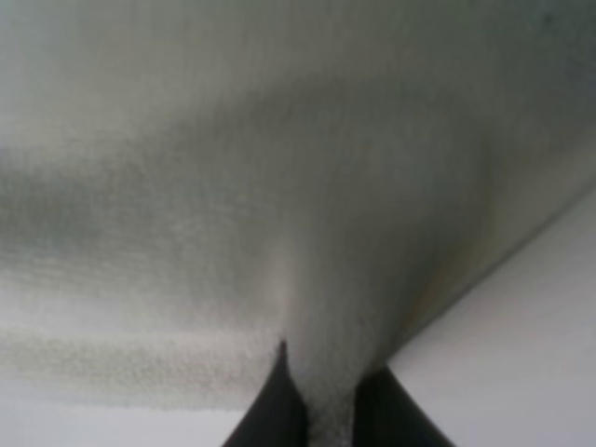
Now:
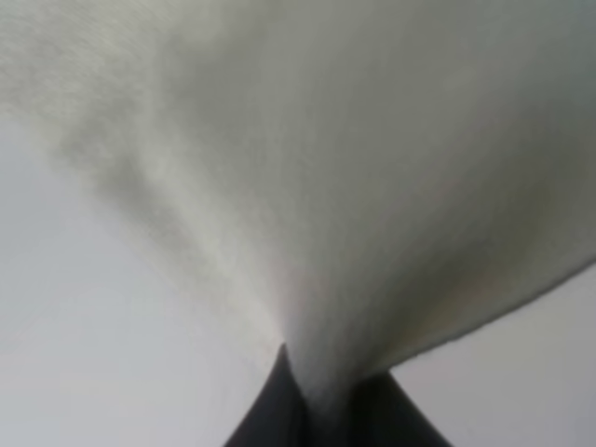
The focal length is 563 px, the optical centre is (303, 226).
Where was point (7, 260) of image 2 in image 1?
out of view
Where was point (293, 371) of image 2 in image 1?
on the gripper
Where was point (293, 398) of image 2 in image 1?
on the gripper
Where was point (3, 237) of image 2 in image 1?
out of view
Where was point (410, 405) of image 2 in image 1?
on the gripper
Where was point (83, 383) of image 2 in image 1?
out of view
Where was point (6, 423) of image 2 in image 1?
out of view
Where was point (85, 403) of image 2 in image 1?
out of view
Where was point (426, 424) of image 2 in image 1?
on the gripper
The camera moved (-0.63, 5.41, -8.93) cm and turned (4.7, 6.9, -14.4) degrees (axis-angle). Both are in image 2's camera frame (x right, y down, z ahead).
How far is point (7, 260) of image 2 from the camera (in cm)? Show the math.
Same point in image 1: out of view, so can't triangulate
Estimated depth ~ 22.7 cm
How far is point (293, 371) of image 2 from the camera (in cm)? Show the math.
Same point in image 1: it moves with the camera, so can't triangulate
Estimated depth ~ 10.4 cm
